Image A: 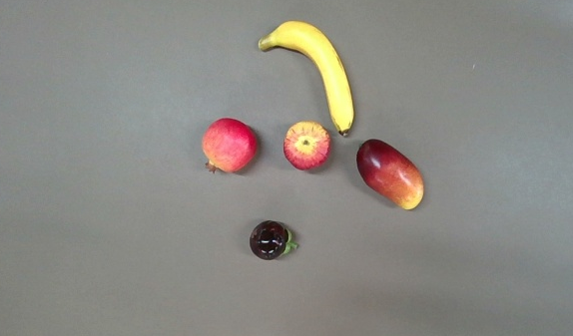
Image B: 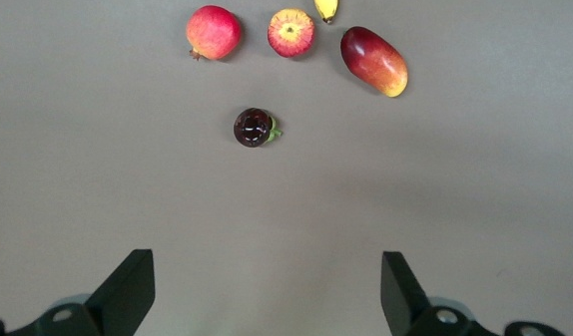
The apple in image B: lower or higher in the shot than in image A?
Higher
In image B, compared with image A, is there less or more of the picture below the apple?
More
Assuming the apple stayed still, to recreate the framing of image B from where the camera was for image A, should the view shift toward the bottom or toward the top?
Toward the bottom
